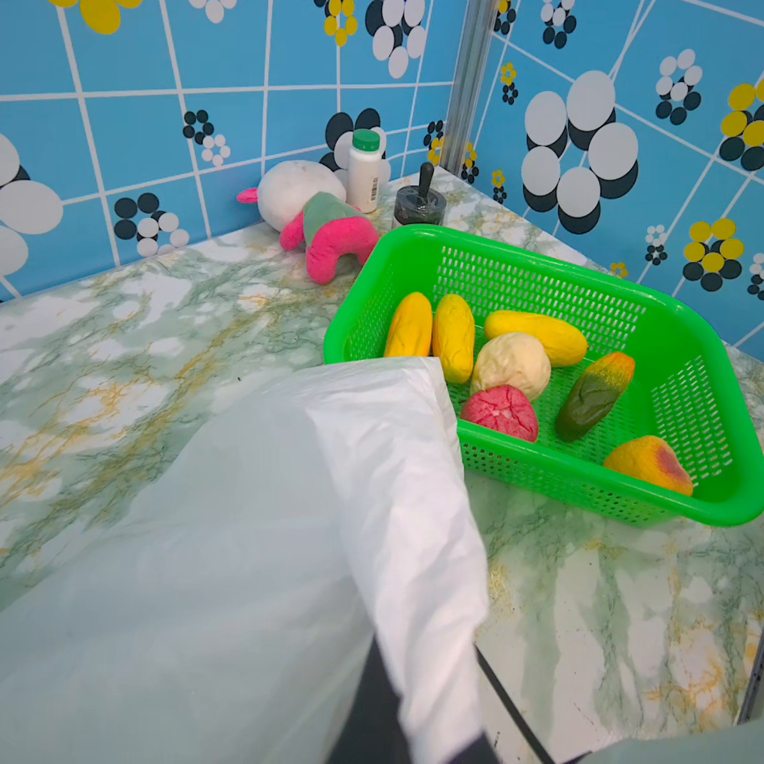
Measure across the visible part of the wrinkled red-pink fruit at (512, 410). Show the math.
Real size: about 6.0 cm
Endpoints: (471, 397), (537, 419)
Size in the image = sqrt((537 - 471)^2 + (419 - 397)^2) = 70 px
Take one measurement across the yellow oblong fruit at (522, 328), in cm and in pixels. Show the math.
Real size: about 11.6 cm
Endpoints: (489, 314), (585, 354)
Size in the image = sqrt((585 - 489)^2 + (354 - 314)^2) = 104 px
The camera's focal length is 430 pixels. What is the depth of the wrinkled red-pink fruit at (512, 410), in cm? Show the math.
Distance from the camera = focal length * real size / size in the image = 430 * 6.0 / 70 = 36.9 cm
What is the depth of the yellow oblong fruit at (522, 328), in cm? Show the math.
Distance from the camera = focal length * real size / size in the image = 430 * 11.6 / 104 = 48.0 cm
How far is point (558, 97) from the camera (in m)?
0.694
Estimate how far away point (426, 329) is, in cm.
45.0
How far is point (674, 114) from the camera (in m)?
0.599
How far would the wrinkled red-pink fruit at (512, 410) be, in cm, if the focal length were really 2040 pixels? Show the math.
Distance from the camera = focal length * real size / size in the image = 2040 * 6.0 / 70 = 174.9 cm
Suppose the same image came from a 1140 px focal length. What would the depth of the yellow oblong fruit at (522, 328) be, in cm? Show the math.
Distance from the camera = focal length * real size / size in the image = 1140 * 11.6 / 104 = 127.2 cm
